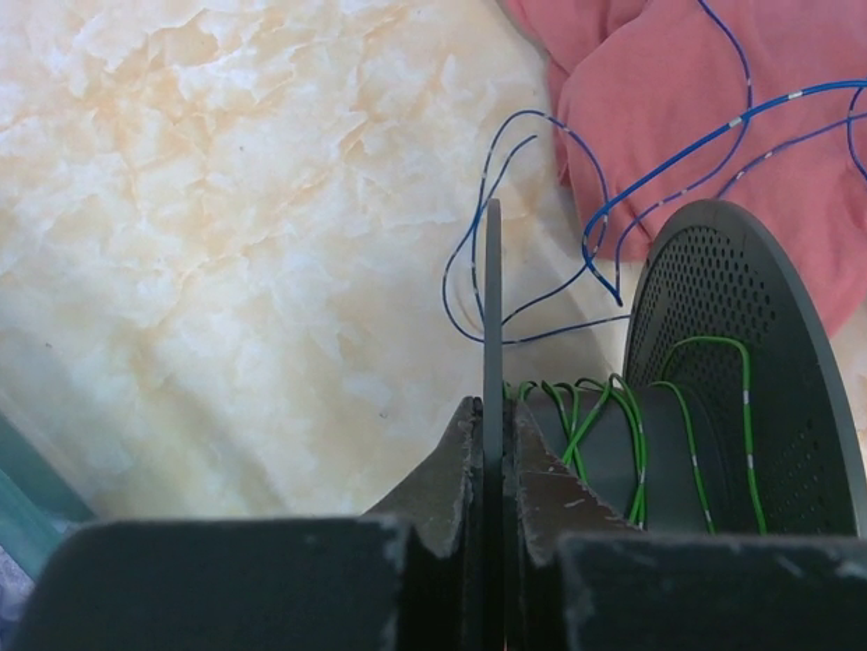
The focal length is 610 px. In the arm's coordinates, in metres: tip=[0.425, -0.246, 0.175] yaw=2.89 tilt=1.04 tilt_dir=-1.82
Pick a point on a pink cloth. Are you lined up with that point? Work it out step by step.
Pink cloth: at (644, 69)
Going straight down, the gripper lands at: (496, 427)
Error right in the image ≈ 0.064 m
Error up in the image ≈ 0.155 m
Image right, in the arm's axes = (cos(yaw), sin(yaw)) = (cos(2.89), sin(2.89)) = (-0.969, 0.249)
Image up, in the arm's axes = (-sin(yaw), cos(yaw)) = (-0.249, -0.969)
Move = error right * image right + error up * image up = 0.064 * (-0.969, 0.249) + 0.155 * (-0.249, -0.969) = (-0.101, -0.134) m
New position = tip + move = (0.425, -0.246) + (-0.101, -0.134) = (0.324, -0.380) m
Distance to move = sqrt((-0.101)^2 + (-0.134)^2) = 0.168 m
Lined up (within 0.02 m)? 0.168 >= 0.02, so no
